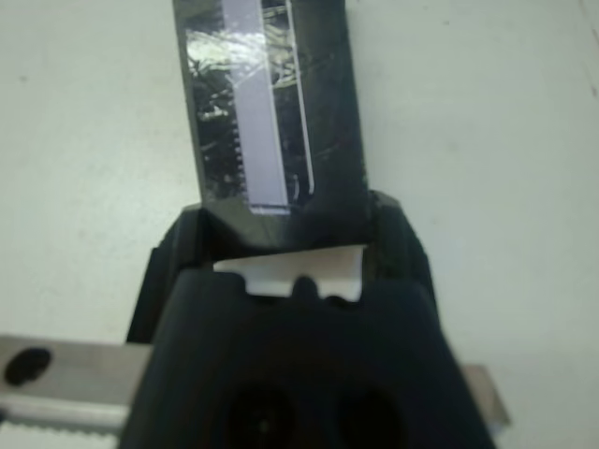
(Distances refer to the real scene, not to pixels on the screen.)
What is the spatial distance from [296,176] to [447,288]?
7.8cm

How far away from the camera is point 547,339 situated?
0.105 meters

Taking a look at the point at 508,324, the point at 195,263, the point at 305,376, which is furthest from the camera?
the point at 508,324

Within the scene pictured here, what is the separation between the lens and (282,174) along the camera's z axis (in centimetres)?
9.5

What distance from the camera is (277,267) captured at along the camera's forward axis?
120 mm

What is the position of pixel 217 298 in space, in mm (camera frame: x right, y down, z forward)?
(-12, 13, 50)

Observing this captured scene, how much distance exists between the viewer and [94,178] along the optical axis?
0.438 feet

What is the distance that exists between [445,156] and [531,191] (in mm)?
39

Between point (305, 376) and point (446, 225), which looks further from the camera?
point (446, 225)

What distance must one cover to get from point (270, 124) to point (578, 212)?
0.453ft

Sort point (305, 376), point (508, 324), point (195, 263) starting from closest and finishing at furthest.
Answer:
1. point (305, 376)
2. point (195, 263)
3. point (508, 324)

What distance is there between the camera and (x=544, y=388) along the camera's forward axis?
0.329ft

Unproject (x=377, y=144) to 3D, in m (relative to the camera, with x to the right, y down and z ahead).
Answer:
(0.044, -0.038, 0.128)

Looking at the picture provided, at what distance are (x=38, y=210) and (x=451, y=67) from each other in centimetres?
21.2

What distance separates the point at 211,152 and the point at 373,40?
0.105 metres

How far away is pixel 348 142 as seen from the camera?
95 mm

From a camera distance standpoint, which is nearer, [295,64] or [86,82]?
[295,64]

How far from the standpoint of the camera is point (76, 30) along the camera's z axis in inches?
5.91

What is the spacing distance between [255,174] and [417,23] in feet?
0.401

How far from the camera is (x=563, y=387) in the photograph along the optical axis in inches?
3.92

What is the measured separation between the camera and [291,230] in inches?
3.66

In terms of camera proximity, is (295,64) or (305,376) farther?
(295,64)

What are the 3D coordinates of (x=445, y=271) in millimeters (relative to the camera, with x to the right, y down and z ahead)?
(67, 19, 115)
